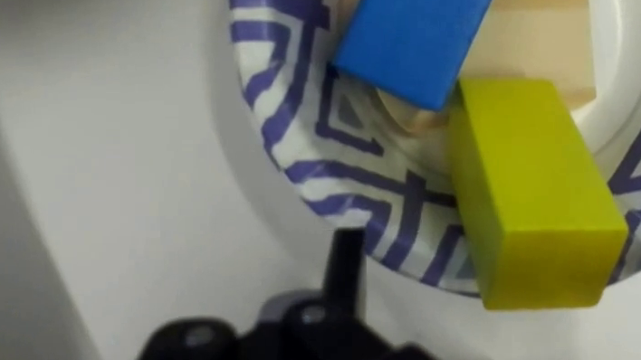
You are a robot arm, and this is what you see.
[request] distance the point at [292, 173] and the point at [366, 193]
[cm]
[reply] Approx. 2.0 centimetres.
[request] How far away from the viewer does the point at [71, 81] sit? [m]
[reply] Approx. 0.203 metres.
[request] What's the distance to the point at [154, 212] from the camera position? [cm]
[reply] Approx. 20.5 centimetres.
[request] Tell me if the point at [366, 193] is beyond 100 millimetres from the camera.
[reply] Yes.
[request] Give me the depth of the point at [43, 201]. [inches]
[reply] Approx. 8.1 inches.
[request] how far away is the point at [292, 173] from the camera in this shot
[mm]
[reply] Approx. 167 millimetres.
